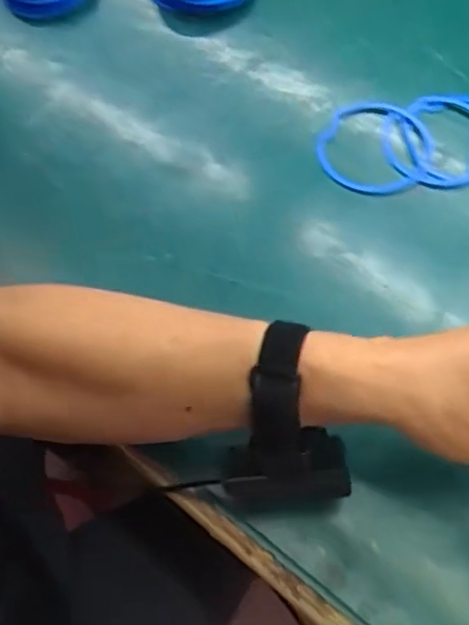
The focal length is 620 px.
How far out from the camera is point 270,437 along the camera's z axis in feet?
1.09

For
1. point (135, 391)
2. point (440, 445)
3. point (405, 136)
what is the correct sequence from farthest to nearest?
point (405, 136), point (135, 391), point (440, 445)

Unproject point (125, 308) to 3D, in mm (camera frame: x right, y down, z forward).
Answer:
(-61, -3, 348)

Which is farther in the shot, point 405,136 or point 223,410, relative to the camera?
point 405,136

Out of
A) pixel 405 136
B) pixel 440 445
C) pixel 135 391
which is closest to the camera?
pixel 440 445

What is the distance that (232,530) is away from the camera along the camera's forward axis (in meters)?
0.39

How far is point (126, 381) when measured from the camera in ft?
1.09

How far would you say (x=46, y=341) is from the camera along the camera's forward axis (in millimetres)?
330

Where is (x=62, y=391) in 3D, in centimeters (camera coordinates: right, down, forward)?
(-9.2, 4.2, 33.8)

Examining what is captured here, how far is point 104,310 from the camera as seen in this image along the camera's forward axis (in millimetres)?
345

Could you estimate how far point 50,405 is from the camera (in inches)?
13.48

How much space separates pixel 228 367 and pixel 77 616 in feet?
1.11

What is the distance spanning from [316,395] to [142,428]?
0.339 feet

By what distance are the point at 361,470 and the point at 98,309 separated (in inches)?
7.69

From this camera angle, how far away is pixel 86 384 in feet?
1.10

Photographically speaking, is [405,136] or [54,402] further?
[405,136]

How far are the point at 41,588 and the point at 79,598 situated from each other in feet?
0.13

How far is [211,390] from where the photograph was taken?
32.7cm

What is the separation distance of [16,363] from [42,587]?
0.889 feet

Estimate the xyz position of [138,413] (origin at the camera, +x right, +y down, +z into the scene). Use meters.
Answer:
(-0.052, 0.055, 0.341)

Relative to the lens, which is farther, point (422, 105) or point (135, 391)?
point (422, 105)

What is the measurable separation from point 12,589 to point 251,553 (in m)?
0.22

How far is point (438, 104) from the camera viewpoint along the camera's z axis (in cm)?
52.2
